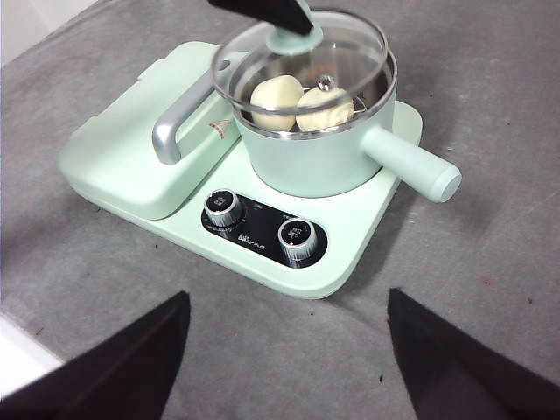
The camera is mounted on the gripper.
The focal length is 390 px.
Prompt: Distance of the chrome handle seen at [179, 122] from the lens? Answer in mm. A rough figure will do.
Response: 384 mm

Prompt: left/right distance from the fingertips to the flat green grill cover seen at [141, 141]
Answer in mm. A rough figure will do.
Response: Left by 156 mm

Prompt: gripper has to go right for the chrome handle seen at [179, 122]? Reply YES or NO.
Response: NO

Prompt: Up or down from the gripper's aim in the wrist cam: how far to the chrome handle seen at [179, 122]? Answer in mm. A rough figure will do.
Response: Up by 11 mm

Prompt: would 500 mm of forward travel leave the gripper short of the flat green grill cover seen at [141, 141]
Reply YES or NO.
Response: NO

